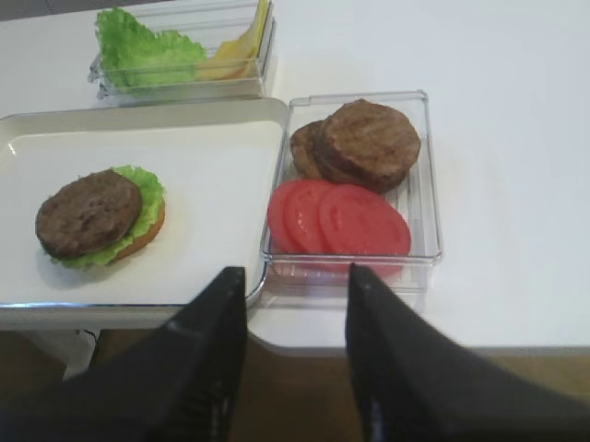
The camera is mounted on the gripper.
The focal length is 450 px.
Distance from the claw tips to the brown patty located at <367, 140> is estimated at 31 centimeters.
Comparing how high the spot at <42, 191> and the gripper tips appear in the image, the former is higher.
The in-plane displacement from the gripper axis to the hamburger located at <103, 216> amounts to 17 centimeters to the left and 8 centimeters down.
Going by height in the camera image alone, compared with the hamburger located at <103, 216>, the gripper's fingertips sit lower.
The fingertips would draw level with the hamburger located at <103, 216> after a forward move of 26 centimeters.
